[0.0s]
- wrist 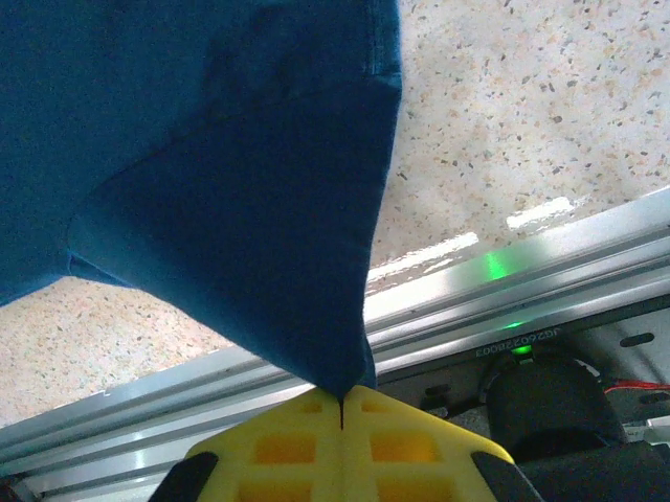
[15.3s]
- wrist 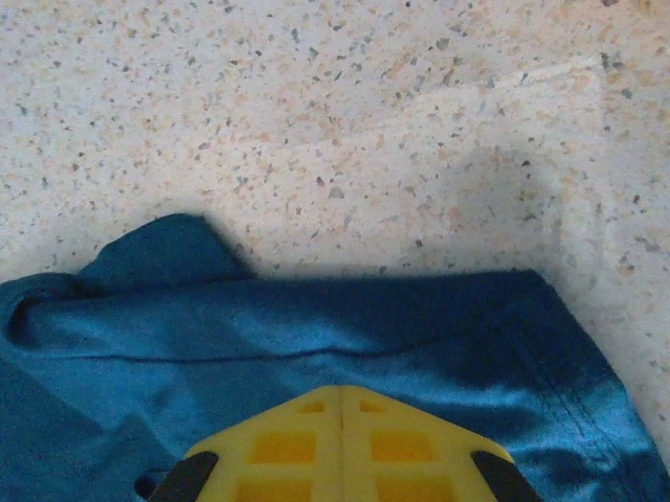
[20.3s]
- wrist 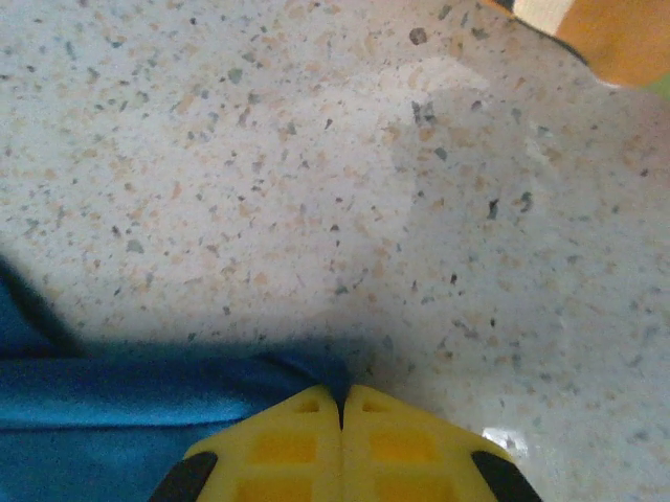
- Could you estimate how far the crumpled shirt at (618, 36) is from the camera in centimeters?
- Roughly 4.7 cm from the viewpoint.
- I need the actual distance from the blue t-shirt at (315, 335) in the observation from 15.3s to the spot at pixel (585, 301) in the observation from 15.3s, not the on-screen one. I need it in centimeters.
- It's about 8.0 cm.
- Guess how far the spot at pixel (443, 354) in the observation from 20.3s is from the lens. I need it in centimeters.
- Around 9.9 cm.
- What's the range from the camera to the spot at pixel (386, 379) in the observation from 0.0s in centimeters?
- Roughly 26.7 cm.
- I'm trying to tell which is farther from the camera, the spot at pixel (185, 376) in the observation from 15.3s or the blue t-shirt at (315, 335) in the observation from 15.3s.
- The spot at pixel (185, 376) in the observation from 15.3s is the farther one.
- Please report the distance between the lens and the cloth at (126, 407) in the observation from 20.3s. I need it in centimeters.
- It's about 10.5 cm away.
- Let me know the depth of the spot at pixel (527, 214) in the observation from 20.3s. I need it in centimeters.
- I'd say 8.7 cm.
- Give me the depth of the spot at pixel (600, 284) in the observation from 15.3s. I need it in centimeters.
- Estimated at 11.6 cm.
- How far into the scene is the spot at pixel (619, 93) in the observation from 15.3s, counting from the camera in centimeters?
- Depth: 10.8 cm.
